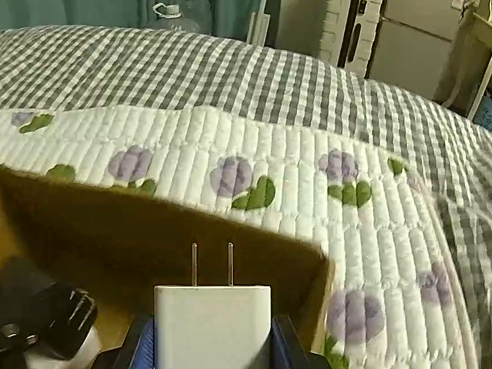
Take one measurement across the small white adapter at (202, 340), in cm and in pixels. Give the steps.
Actual span ≈ 3.7 cm
Edges: (154, 340), (268, 340)
Apparent span = 268 - 154 = 114 px
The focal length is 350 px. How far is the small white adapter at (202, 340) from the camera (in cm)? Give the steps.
Distance = focal length · actual span / apparent span = 350 · 3.7 / 114 = 11.4 cm
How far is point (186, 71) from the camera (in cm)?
42.6
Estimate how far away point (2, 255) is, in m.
0.23
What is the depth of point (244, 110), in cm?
38.4
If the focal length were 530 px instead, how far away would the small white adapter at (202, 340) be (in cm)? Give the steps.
Distance = focal length · actual span / apparent span = 530 · 3.7 / 114 = 17.2 cm
